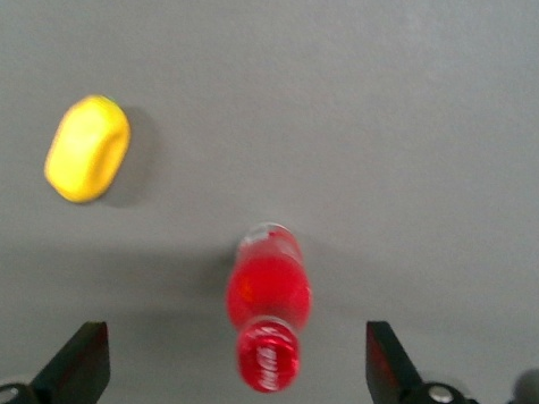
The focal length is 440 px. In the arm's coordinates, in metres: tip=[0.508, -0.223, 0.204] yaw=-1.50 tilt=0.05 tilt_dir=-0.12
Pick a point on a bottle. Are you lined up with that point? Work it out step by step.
Bottle: at (268, 304)
Where the gripper would land: (242, 252)
Error right in the picture ~ 0.014 m
Error up in the picture ~ -0.013 m
Picture right, in the arm's axes = (cos(yaw), sin(yaw)) = (cos(-1.50), sin(-1.50)) = (0.071, -0.997)
Picture up, in the arm's axes = (-sin(yaw), cos(yaw)) = (0.997, 0.071)
Move = error right * picture right + error up * picture up = 0.014 * (0.071, -0.997) + (-0.013) * (0.997, 0.071) = (-0.012, -0.015) m
New position = tip + move = (0.508, -0.223) + (-0.012, -0.015) = (0.496, -0.238) m
Length of the move = sqrt((-0.012)**2 + (-0.015)**2) = 0.019 m
Lined up (within 0.02 m)? 0.019 < 0.02, so yes
